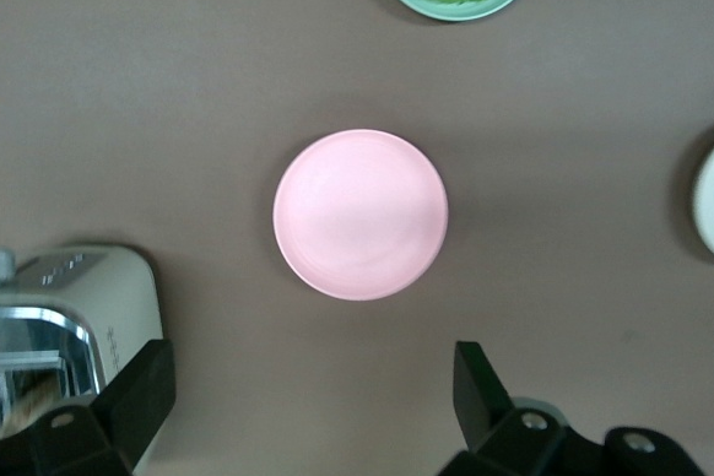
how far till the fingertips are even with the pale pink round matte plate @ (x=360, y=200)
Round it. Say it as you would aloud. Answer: forty centimetres
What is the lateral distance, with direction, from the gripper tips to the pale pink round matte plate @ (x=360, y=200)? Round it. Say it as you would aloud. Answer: three centimetres to the right
